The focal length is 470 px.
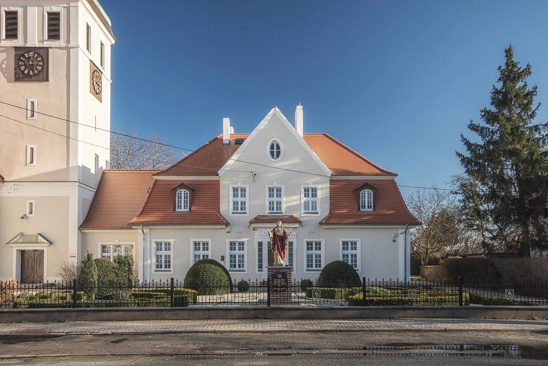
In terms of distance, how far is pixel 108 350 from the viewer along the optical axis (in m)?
11.3

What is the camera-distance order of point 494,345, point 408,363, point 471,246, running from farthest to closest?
point 471,246 > point 494,345 > point 408,363

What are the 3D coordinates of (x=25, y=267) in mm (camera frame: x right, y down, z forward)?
(-14613, 4963, 27875)

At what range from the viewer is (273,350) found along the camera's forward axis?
1109 cm

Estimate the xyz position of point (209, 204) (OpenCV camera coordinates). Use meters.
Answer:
(-3.56, 1.19, 26.31)

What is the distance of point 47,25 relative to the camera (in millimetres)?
28266

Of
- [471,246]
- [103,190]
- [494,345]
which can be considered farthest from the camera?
[471,246]

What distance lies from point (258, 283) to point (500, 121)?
15.7 metres

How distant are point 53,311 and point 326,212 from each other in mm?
15183

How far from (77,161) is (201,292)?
12837 millimetres

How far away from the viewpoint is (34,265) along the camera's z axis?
27.8 metres

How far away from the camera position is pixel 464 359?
10.1m

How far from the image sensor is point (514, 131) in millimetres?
25531

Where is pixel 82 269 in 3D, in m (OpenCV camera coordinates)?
(-7.24, 3.27, 17.89)

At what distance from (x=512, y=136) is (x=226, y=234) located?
643 inches

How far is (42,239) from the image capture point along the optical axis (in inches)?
1077

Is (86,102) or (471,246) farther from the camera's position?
(471,246)

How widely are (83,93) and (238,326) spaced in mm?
20830

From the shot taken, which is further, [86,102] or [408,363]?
[86,102]

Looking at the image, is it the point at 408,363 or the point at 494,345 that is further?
the point at 494,345

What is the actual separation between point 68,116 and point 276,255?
16.9 meters

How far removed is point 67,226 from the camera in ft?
90.8

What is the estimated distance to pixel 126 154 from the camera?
45000mm
